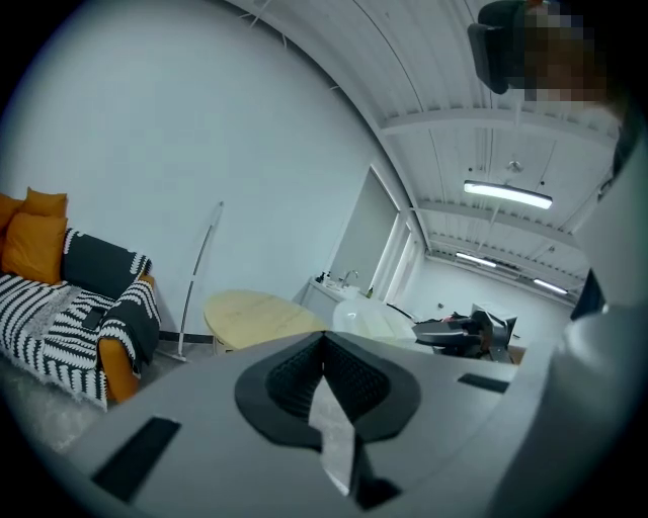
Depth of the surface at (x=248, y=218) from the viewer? 1.02 m.
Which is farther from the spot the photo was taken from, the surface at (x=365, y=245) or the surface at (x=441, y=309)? The surface at (x=441, y=309).
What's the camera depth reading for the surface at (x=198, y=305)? 0.91 m.
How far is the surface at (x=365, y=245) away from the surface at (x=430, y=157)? 1.66 m.
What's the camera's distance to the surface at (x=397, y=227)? 3.01 m.
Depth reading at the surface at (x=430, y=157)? 1.68 m.
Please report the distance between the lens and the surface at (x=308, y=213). 1.36 m.
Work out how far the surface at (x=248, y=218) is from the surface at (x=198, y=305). 0.74 m.
